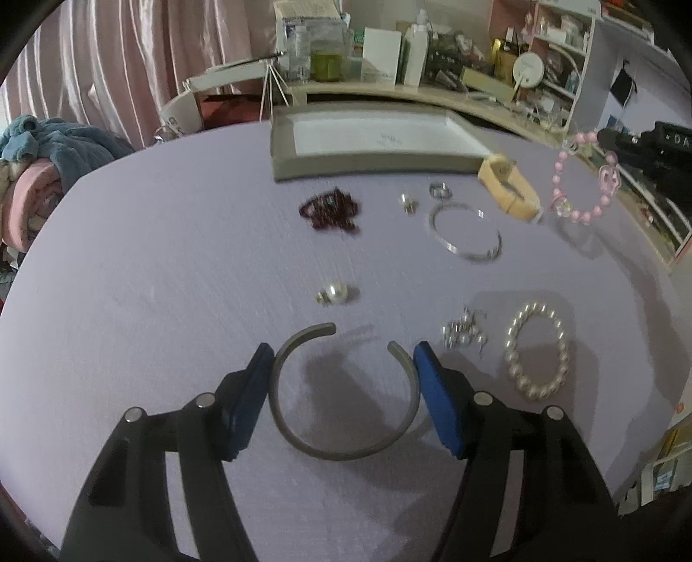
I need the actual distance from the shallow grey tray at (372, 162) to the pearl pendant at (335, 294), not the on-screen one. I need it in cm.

roughly 15.5 cm

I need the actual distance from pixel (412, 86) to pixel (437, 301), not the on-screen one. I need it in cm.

roughly 81.4 cm

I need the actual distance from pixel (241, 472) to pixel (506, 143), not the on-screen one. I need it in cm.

roughly 56.8 cm

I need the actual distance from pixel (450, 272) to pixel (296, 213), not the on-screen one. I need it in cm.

roughly 13.1 cm

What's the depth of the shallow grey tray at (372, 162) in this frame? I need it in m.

roughly 0.244 m

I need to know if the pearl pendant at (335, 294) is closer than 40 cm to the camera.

yes

